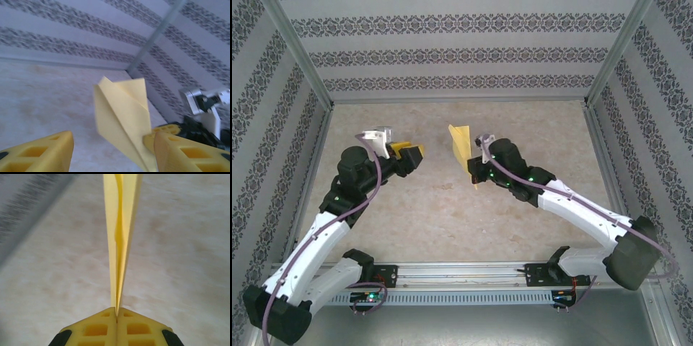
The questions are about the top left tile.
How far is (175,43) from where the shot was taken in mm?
782

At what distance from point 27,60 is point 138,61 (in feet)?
2.147

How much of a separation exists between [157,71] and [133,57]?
0.186m

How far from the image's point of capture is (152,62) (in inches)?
34.90

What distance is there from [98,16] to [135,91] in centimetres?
48.2

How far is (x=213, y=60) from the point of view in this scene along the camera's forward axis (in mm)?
655

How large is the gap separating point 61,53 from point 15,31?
194 mm

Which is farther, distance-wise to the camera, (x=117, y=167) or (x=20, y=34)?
(x=20, y=34)

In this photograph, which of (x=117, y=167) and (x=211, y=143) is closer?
(x=211, y=143)

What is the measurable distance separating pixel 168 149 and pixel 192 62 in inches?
30.41

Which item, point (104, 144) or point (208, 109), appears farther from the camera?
point (104, 144)

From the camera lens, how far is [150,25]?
795 millimetres

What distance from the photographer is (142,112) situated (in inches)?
9.59

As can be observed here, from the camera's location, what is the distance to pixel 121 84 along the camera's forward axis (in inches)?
9.56

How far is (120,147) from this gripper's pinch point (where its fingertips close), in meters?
0.185

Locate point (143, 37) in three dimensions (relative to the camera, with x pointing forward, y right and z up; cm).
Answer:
(84.4, 18.5, 29.9)

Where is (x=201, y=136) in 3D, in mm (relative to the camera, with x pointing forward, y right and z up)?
(209, 133, -74)

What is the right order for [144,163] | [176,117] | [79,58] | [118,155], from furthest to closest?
[176,117] > [79,58] > [118,155] > [144,163]

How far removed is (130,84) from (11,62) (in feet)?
1.547

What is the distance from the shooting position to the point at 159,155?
84 mm

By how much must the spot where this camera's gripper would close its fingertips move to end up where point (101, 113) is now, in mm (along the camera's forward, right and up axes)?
(166, -20, -13)

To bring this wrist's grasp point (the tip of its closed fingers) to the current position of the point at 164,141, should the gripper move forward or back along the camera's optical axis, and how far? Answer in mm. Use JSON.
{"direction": "back", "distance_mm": 17}

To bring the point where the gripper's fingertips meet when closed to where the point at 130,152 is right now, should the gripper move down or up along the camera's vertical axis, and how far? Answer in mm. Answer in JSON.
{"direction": "down", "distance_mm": 86}

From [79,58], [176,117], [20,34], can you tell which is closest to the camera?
[20,34]

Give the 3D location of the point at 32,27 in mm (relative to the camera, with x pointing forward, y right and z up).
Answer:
(492, -283, 211)

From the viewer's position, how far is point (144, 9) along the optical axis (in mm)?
690

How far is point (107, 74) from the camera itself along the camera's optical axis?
31.25 inches
